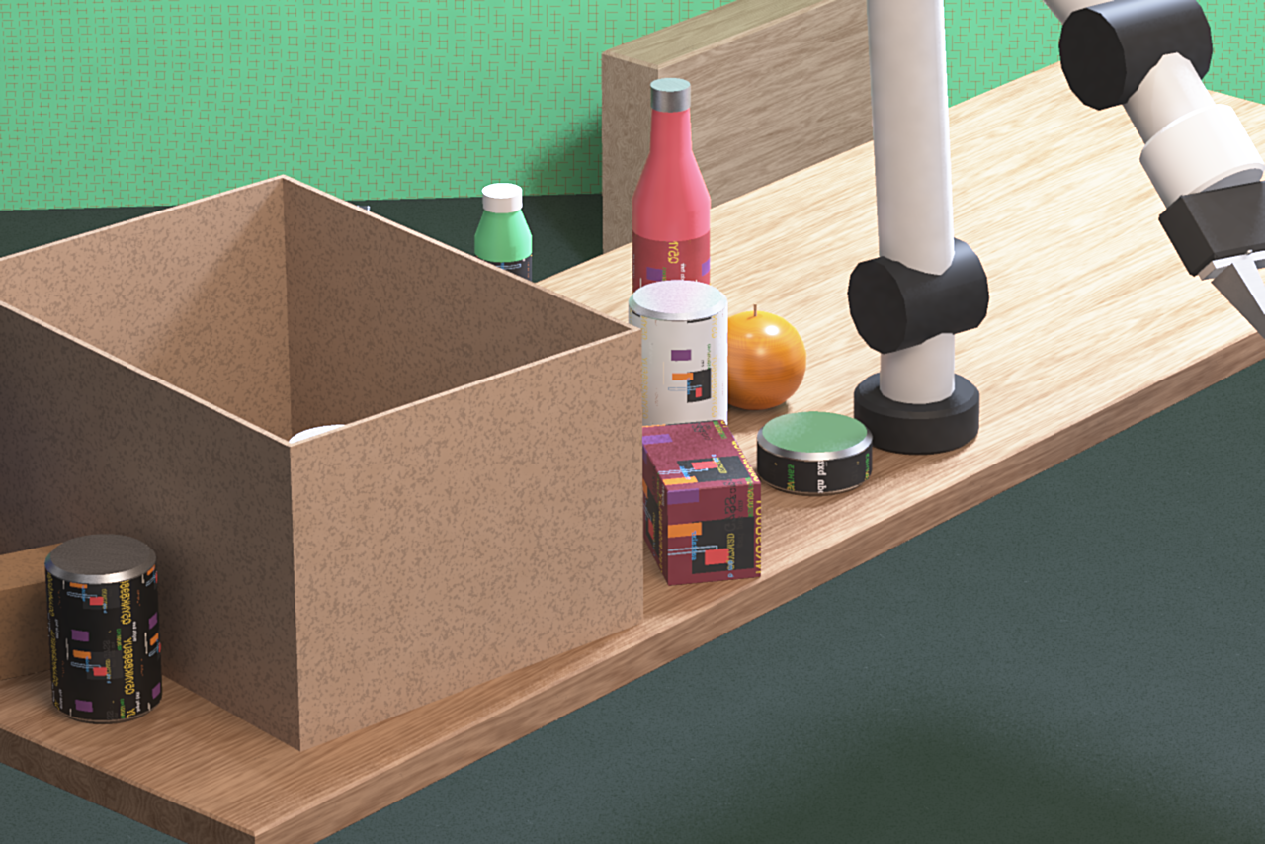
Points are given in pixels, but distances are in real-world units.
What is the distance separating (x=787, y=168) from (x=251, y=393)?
256.7 centimetres

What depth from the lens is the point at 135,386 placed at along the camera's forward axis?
138.47 inches

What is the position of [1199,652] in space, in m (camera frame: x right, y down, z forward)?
(0.579, 0.236, 5.382)

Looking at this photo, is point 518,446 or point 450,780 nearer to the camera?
point 518,446

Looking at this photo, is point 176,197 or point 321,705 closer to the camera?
point 321,705

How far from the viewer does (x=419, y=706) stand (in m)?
3.54

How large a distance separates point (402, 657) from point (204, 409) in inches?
8.54

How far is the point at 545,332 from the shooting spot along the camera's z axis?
3651 millimetres

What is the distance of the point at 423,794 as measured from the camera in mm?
5105

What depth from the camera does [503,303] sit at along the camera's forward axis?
12.072 feet

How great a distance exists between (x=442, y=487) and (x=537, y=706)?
0.577ft

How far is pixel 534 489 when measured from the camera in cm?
355.2

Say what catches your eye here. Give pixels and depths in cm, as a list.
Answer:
- box (700,503): 369.4 cm

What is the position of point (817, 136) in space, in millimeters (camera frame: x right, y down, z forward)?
(226, -348, 6427)

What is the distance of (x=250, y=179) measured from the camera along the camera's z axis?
6569 millimetres

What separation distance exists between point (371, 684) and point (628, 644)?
0.694ft

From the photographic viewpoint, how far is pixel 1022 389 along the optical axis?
403.6cm

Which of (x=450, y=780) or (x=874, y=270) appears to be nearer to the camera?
(x=874, y=270)
